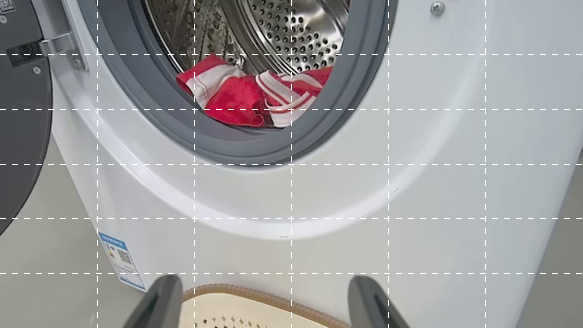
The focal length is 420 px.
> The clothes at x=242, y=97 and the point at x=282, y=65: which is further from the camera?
the point at x=282, y=65
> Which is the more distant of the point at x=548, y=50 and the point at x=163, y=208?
the point at x=163, y=208
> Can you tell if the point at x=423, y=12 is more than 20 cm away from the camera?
yes
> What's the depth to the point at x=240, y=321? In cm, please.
about 51.7 cm
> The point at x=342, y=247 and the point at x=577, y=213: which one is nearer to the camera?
the point at x=342, y=247
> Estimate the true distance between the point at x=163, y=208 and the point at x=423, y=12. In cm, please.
about 37.1 cm
